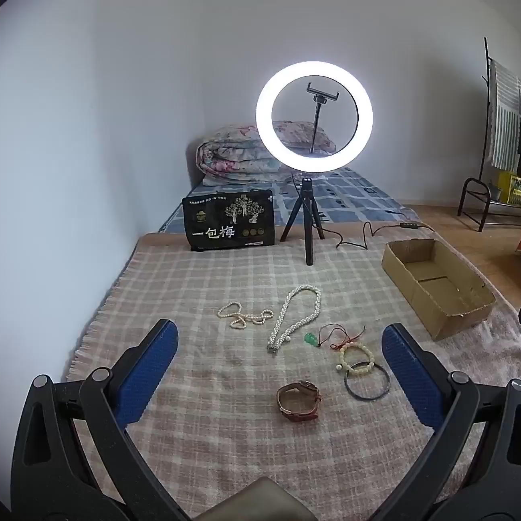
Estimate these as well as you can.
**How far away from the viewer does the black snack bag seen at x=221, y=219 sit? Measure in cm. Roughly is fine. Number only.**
62

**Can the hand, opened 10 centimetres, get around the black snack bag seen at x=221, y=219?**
No.

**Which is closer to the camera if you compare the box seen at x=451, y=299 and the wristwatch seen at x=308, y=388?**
wristwatch

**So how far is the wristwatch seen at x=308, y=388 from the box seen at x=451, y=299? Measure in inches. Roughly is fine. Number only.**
15

